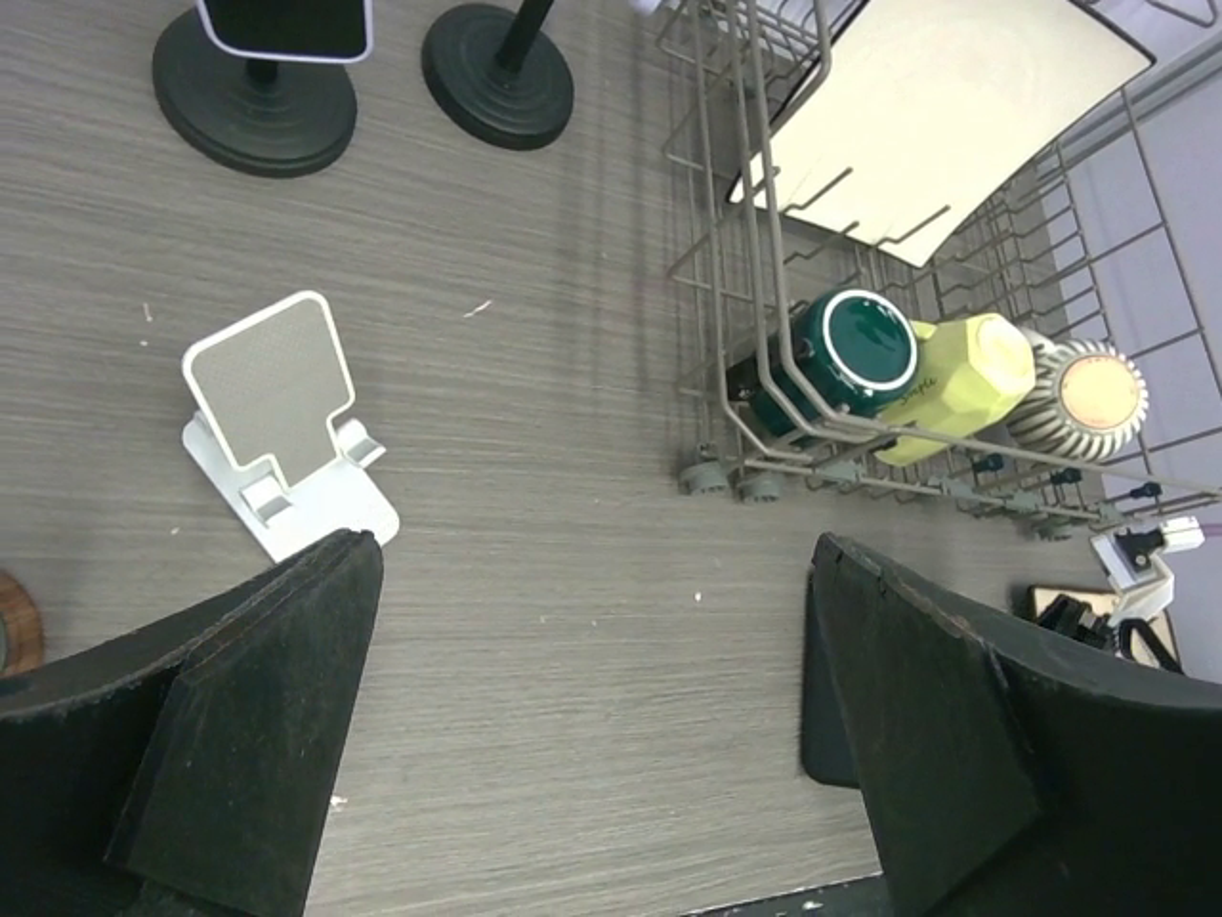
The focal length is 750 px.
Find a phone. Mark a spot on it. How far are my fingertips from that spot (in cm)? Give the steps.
Where the fingertips would meet: pixel (595, 554), depth ≈ 14.9 cm
Phone: pixel (273, 29), depth ≈ 34.9 cm
Ahead = object depth − fingertip depth = 34.9 − 14.9 = 20.0 cm
Right of the fingertips ≈ -15.6 cm
Down from the fingertips ≈ -22.2 cm
Distance = √(ahead² + right² + down²) = √(20.0² + (-15.6)² + (-22.2)²) = 33.7 cm
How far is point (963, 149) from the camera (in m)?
0.548
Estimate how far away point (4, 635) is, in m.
0.325
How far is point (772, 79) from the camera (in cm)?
64.4
